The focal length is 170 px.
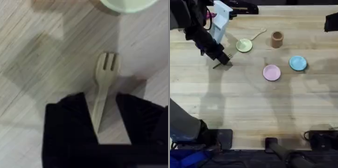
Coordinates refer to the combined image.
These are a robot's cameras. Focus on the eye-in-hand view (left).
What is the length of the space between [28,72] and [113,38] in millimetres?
100

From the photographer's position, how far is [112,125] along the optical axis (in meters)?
0.235

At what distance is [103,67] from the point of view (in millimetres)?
198

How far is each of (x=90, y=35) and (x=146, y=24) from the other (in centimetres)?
6.0

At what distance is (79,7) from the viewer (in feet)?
0.557

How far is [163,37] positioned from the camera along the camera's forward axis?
198 millimetres

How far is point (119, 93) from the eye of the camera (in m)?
0.217

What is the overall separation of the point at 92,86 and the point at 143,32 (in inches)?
3.14

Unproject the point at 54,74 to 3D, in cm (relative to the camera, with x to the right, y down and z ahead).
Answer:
(-3.4, -1.0, 19.2)

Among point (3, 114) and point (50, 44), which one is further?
point (3, 114)

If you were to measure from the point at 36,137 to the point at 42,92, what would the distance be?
6.8cm

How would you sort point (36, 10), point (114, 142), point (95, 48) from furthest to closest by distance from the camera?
point (114, 142) > point (95, 48) > point (36, 10)

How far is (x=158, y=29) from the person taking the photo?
193mm

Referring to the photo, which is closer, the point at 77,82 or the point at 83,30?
the point at 83,30

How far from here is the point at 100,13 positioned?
176 mm

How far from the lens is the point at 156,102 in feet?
0.759

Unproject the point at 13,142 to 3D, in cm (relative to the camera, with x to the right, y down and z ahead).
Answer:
(-9.6, 8.0, 22.0)

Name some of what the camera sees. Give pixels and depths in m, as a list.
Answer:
- small pale wooden fork (105, 84): 0.204 m
